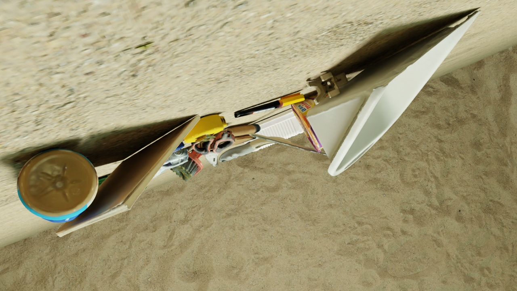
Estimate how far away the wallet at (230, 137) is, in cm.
77.2
